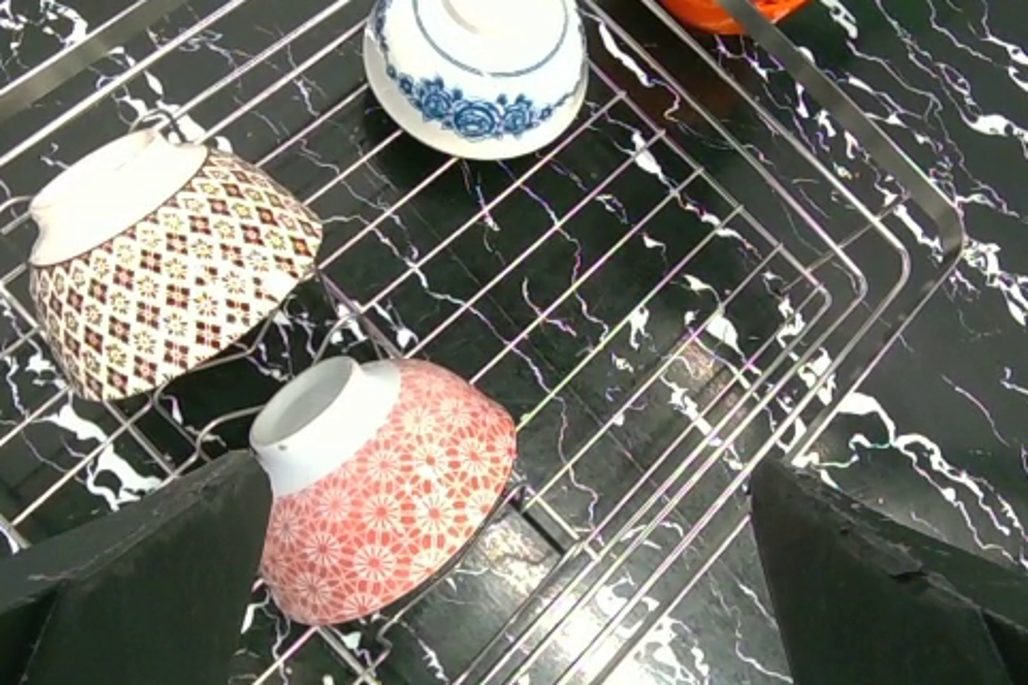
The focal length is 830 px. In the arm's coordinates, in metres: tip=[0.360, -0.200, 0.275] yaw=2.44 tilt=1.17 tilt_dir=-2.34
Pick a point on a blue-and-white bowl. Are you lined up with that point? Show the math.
Blue-and-white bowl: at (474, 48)
Going straight down, the gripper lands at: (440, 541)
Offset right in the image ≈ 0.008 m
Offset up in the image ≈ 0.227 m
Image right, in the arm's axes = (cos(yaw), sin(yaw)) = (cos(2.44), sin(2.44)) = (-0.764, 0.645)
Image up, in the arm's axes = (-sin(yaw), cos(yaw)) = (-0.645, -0.764)
Move = offset right × image right + offset up × image up = 0.008 × (-0.764, 0.645) + 0.227 × (-0.645, -0.764) = (-0.153, -0.168) m
Goal = tip + move = (0.360, -0.200) + (-0.153, -0.168) = (0.207, -0.368) m
Distance to move = √((-0.153)² + (-0.168)²) = 0.227 m
Lined up (within 0.02 m)? 0.227 ≥ 0.02, so no
